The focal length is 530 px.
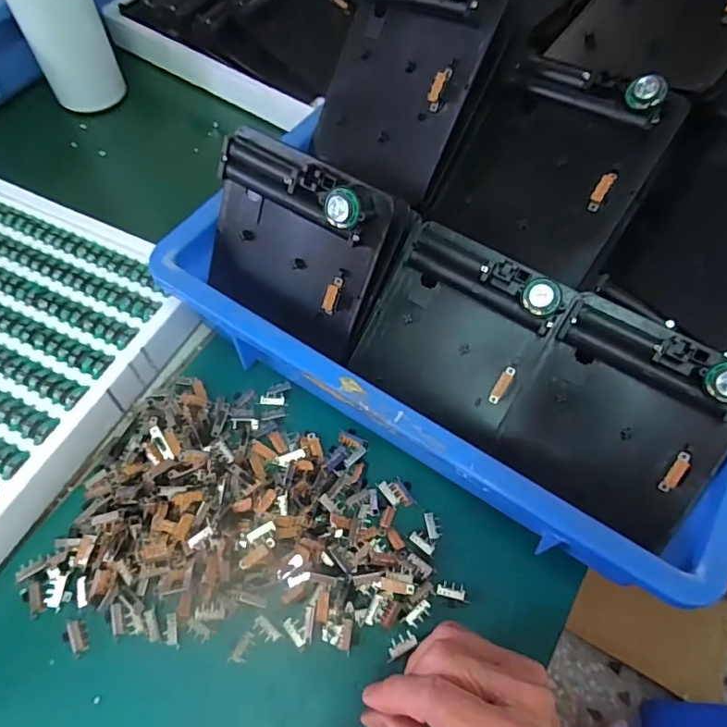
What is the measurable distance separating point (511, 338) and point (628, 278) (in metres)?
0.08

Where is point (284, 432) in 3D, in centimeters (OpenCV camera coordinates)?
(-5.2, 4.6, 35.1)

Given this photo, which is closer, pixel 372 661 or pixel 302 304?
pixel 372 661

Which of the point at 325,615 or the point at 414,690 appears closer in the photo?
the point at 414,690

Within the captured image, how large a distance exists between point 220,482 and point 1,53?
1.500 ft

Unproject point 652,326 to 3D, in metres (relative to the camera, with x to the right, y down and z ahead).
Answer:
(0.160, -0.020, 0.293)

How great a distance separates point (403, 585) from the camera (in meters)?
0.30

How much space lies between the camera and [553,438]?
1.030 feet

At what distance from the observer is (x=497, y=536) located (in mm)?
318

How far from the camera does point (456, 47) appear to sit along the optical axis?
12.82 inches

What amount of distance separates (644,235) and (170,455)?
324mm

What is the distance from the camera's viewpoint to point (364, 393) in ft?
0.95

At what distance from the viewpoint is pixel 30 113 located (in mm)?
531

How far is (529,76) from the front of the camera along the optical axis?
33.7 cm

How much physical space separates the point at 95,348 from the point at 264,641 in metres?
0.22

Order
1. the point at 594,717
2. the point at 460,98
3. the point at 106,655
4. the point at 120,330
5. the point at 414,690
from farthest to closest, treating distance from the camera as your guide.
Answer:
the point at 594,717 > the point at 120,330 > the point at 460,98 > the point at 106,655 > the point at 414,690

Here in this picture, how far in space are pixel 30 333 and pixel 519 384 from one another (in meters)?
0.32

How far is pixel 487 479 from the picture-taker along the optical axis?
27.5 cm

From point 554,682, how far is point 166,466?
3.026 feet

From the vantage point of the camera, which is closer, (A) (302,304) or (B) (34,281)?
(A) (302,304)

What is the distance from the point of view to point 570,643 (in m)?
0.97

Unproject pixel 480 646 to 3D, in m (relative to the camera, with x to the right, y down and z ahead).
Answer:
(0.059, 0.143, 0.259)

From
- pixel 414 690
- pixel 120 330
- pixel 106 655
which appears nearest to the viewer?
pixel 414 690
